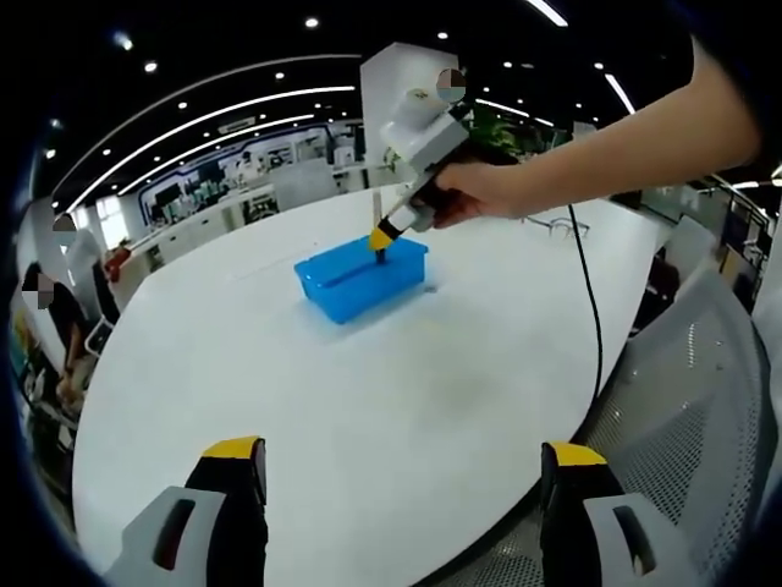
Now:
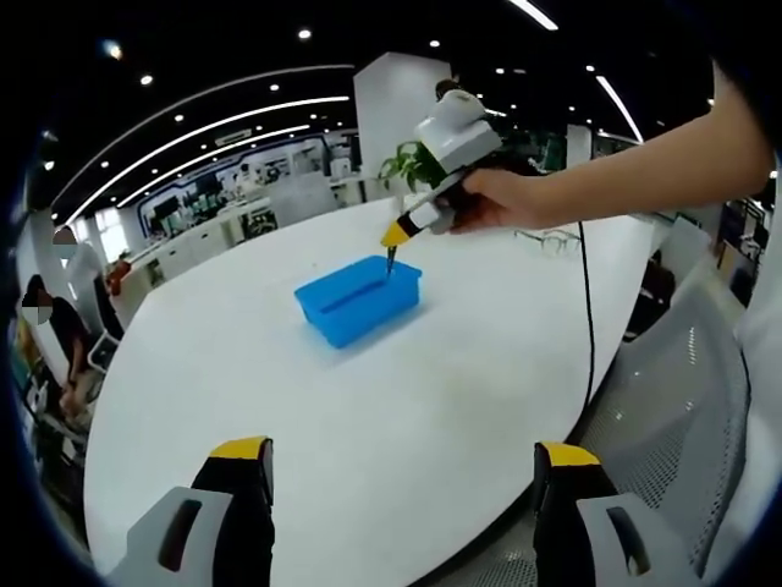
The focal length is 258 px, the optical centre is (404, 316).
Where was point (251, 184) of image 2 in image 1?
[253, 171]
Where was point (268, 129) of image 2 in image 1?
[271, 117]
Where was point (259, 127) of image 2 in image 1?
[263, 116]
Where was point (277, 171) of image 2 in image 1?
[281, 160]
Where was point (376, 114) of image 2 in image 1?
[382, 103]
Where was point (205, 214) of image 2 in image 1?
[207, 201]
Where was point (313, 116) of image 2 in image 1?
[317, 106]
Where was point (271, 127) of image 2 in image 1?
[275, 116]
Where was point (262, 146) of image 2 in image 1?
[265, 134]
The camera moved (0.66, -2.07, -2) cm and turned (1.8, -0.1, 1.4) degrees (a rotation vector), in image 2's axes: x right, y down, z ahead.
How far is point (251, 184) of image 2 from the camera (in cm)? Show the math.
In image 1: (253, 171)
Lens distortion: too large to triangulate
Depth by eye ≈ 400.1 cm
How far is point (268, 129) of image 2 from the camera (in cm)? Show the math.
In image 1: (271, 117)
Lens distortion: too large to triangulate
Depth by eye ≈ 365.6 cm
